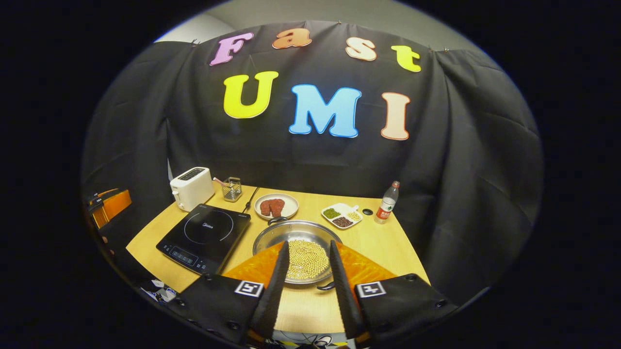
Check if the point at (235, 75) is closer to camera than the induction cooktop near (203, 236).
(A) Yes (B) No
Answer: (B)
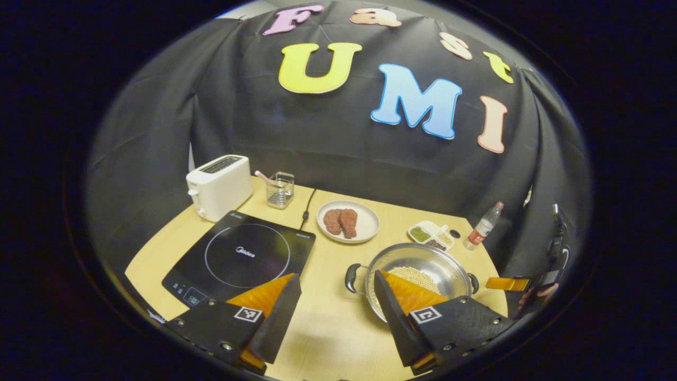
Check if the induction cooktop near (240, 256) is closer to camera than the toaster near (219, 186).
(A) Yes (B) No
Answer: (A)
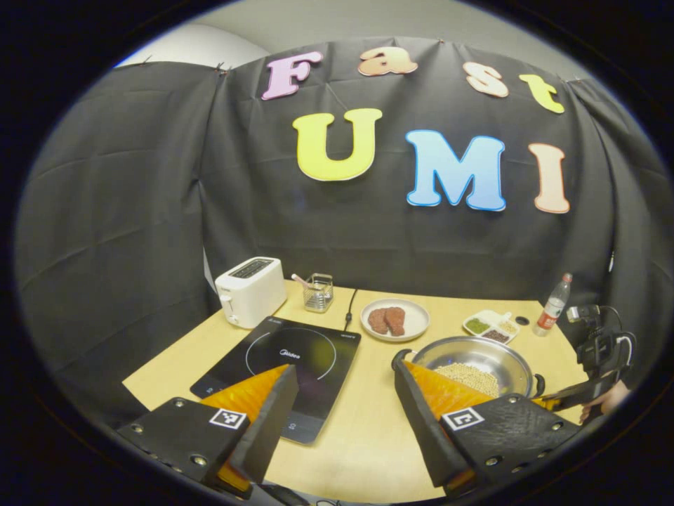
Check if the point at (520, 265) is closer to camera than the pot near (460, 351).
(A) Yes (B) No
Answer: (B)
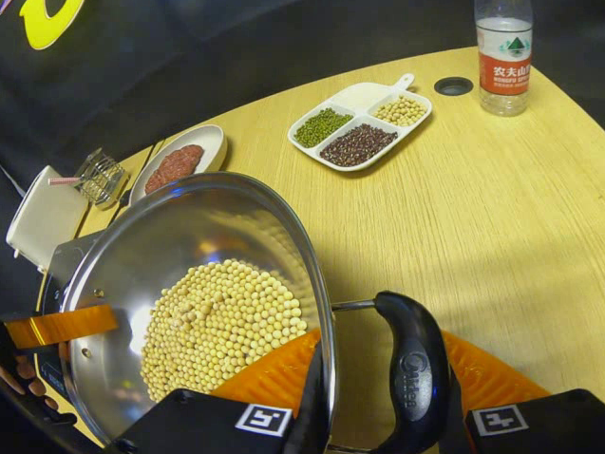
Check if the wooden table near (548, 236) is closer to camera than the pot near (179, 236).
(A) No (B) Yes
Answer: (B)
